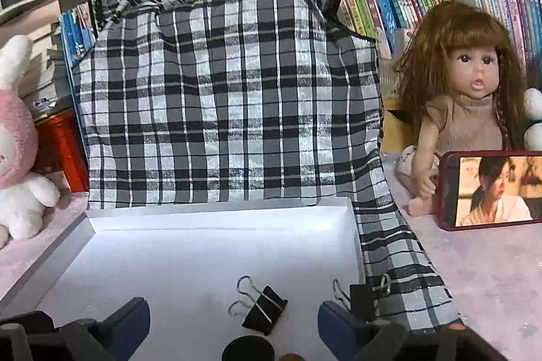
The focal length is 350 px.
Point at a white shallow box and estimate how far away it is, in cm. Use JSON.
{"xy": [183, 259], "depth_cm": 33.0}
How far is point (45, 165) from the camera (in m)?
0.52
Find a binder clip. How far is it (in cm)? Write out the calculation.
Pixel: (268, 307)
Edge pixels: (244, 327), (264, 287)
Size in the image = √((264 - 244)² + (327 - 287)²) = 45 px
Physical size ≈ 3.3 cm
Distance from the camera = focal length × physical size / size in the image = 350 × 3.3 / 45 = 25.7 cm
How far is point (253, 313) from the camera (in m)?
0.24
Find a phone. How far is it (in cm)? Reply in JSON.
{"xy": [489, 188], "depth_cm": 27.9}
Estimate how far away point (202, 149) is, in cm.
42.6
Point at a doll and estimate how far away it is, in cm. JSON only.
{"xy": [461, 77], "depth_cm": 28.8}
